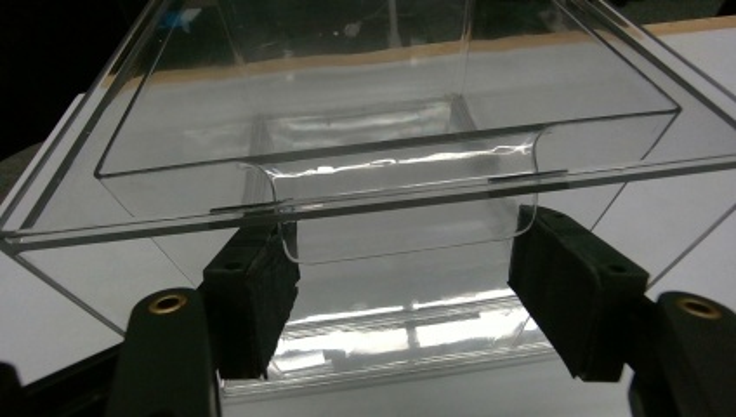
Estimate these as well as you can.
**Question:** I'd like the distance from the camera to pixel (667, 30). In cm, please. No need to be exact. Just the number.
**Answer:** 33

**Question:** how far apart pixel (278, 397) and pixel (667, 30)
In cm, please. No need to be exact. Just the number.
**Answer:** 42

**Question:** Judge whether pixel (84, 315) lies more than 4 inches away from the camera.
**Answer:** Yes.

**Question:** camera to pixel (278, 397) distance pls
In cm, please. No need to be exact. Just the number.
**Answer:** 16

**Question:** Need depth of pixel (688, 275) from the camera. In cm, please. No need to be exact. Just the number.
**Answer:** 18

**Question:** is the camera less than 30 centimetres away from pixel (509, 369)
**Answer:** Yes.

